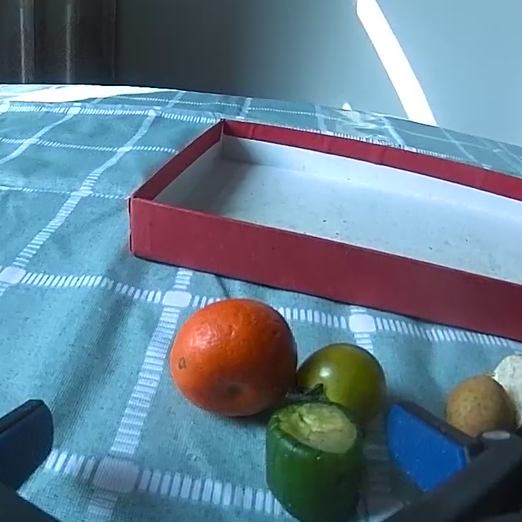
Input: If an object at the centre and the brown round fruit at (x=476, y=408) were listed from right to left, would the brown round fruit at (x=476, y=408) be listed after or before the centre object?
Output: Before
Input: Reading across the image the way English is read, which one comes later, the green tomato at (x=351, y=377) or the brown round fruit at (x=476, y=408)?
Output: The brown round fruit
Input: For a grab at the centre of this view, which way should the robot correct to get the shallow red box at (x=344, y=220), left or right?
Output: Right
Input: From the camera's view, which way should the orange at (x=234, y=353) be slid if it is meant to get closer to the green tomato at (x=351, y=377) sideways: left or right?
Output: Right
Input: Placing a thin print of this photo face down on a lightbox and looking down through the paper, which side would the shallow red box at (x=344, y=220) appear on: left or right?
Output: Left
